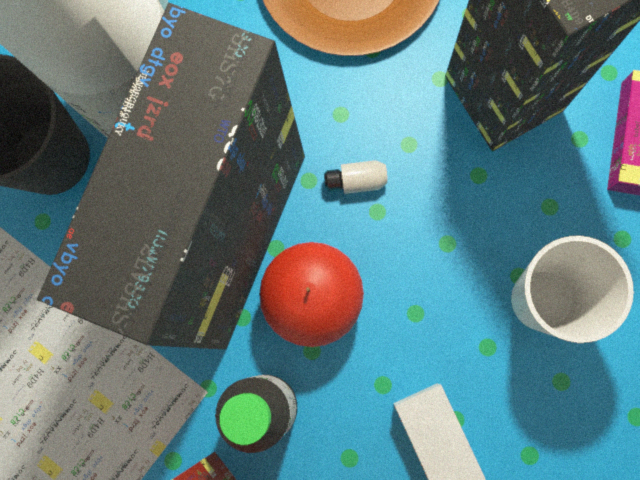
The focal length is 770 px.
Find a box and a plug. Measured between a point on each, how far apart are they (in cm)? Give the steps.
Box: at (183, 189), depth ≈ 37.5 cm
Plug: at (357, 177), depth ≈ 58.2 cm
Offset across the image ≈ 9.7 cm
Depth offset = 58.2 − 37.5 = 20.7 cm
Straight-line distance = √(offset across the image² + depth offset²) = √(9.7² + 20.7²) = 22.9 cm
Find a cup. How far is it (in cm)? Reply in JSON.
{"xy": [574, 290], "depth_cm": 57.2}
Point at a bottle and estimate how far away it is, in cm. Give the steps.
Location: (256, 413)
Edge pixels: (230, 386), (281, 437)
Size in pixels = √((281 − 230)² + (437 − 386)²) = 72 px
Actual size ≈ 4.7 cm
Distance from the camera = focal length × actual size ÷ size in pixels = 770 × 4.7 ÷ 72 = 50.3 cm
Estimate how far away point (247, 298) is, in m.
0.593
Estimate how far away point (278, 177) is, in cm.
53.0
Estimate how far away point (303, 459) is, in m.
0.574
